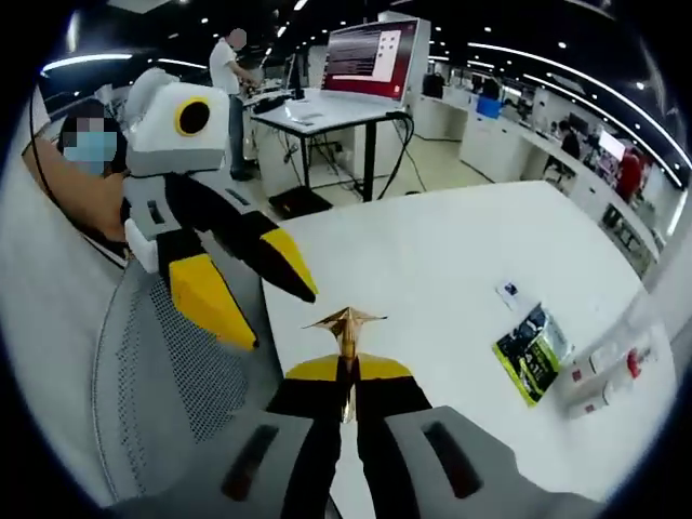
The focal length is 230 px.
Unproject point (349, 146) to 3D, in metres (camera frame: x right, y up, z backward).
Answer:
(0.016, 0.981, -1.899)

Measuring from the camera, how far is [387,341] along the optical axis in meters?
0.267

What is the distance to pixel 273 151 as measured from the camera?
1566 mm

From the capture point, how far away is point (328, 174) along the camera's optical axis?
210.1 centimetres

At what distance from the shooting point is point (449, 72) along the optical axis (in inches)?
140.70

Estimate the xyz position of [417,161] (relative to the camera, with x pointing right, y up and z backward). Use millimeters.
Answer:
(852, 1146, -2541)

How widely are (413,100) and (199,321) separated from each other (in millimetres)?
4290

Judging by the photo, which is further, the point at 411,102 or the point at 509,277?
the point at 411,102

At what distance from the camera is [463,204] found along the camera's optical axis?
49.5 centimetres

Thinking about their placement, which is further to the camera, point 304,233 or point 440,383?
point 304,233

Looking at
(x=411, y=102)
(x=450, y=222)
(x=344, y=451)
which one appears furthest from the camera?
(x=411, y=102)

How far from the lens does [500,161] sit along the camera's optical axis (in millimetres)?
2104

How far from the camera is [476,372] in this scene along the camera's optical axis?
0.749 ft

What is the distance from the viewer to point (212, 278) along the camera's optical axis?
87mm

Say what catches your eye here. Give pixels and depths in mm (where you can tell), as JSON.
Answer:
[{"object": "crumpled gold sachet", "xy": [346, 320], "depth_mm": 121}, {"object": "red screen", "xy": [369, 48]}, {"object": "grey mesh chair", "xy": [184, 378]}, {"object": "green packet", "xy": [530, 353], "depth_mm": 231}, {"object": "bottles", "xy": [611, 378]}, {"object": "standing person", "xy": [233, 66]}]

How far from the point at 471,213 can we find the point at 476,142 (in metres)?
2.623

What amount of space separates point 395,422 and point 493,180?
3.016 m
